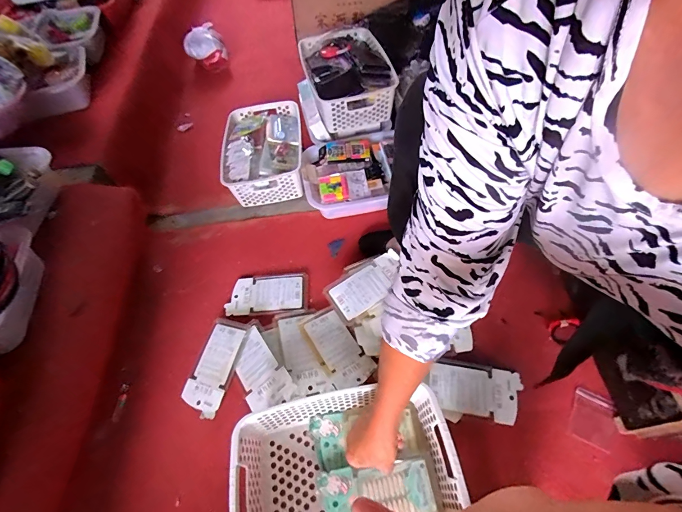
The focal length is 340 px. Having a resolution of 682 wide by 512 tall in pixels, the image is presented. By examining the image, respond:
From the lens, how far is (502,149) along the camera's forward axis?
0.704 ft

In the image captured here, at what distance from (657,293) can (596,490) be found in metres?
0.45

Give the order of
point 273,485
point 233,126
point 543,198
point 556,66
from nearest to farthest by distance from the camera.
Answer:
point 556,66, point 543,198, point 273,485, point 233,126

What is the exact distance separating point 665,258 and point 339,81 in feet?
2.46

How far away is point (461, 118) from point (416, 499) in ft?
1.67

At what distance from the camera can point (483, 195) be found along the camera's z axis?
9.41 inches

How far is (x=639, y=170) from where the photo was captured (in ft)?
0.58

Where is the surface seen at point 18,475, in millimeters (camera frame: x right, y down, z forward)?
(-474, 322, 496)

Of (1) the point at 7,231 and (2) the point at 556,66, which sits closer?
(2) the point at 556,66

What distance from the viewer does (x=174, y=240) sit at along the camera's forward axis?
0.79 meters

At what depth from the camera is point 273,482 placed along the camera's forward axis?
52.3 cm

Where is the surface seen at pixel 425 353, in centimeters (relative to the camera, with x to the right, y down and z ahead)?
(8.3, 9.6, 33.2)

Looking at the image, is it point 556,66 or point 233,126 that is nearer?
point 556,66

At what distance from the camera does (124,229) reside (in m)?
0.70

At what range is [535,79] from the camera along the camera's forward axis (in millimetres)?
179

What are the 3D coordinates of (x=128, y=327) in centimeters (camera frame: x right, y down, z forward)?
(-40.7, 13.6, 64.6)

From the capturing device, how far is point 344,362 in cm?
60.9

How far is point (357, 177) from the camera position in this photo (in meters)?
0.78

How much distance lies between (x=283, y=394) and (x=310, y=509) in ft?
0.55

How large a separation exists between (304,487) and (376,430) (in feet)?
0.66

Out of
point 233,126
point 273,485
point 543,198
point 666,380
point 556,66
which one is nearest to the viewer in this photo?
point 556,66

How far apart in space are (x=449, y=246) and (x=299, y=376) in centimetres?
41.6

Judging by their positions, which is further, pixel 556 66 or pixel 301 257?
pixel 301 257
